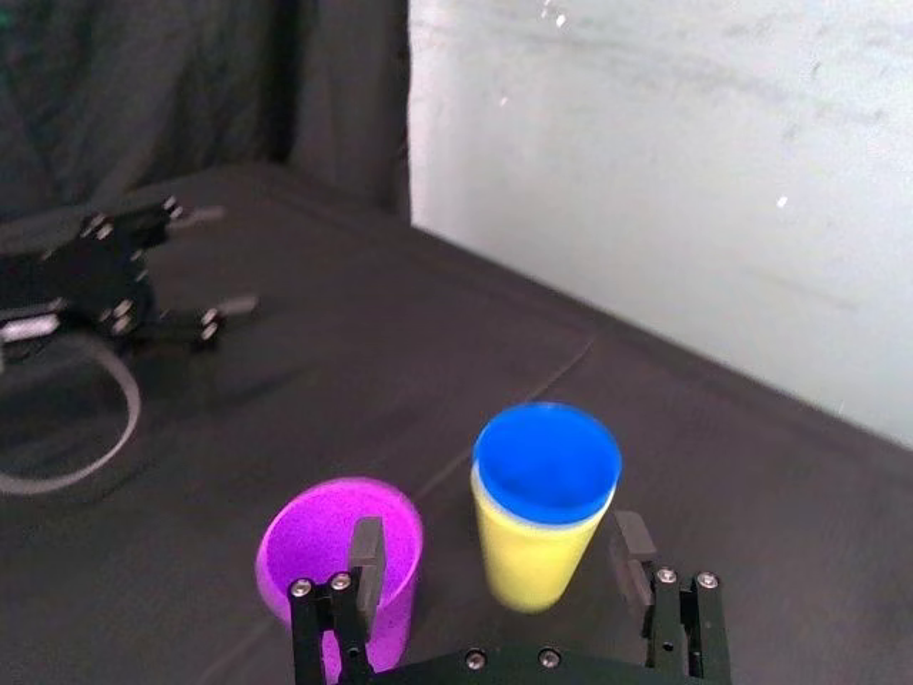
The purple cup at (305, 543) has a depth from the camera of 25.3 cm.
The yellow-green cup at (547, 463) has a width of 5.8 cm.
